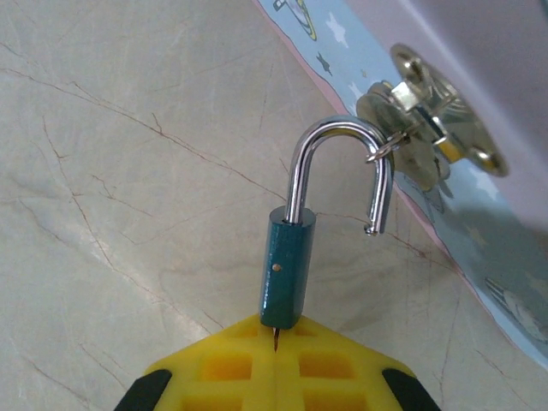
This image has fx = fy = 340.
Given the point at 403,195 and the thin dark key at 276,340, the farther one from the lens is the point at 403,195.
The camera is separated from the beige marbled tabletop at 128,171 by 118 mm.
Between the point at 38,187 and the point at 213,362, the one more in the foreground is the point at 213,362.
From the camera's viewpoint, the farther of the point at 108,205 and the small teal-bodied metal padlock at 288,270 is the point at 108,205.
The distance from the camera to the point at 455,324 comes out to 107 mm.
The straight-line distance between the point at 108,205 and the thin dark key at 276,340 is 79 mm.
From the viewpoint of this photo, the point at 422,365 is 109 mm away.
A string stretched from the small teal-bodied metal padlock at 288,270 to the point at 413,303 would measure 57 mm.
